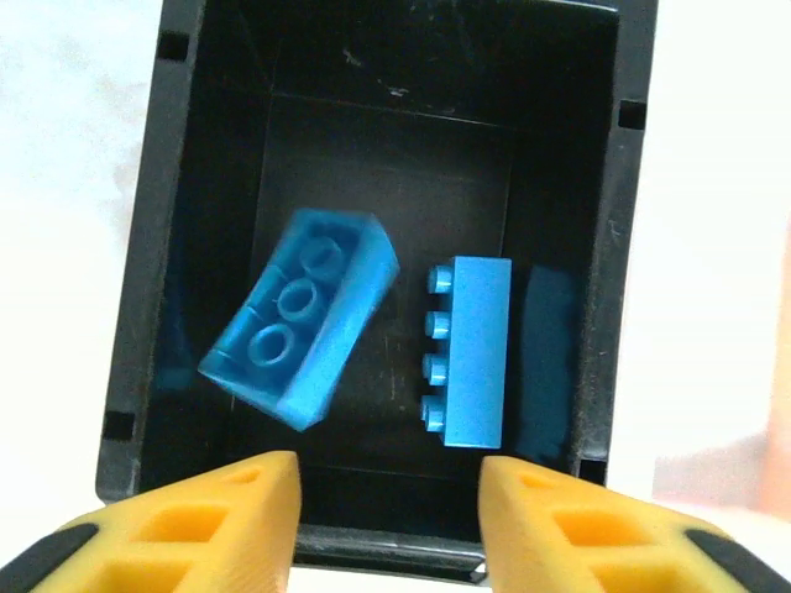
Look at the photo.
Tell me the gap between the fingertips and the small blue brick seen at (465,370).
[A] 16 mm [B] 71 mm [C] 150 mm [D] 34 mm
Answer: B
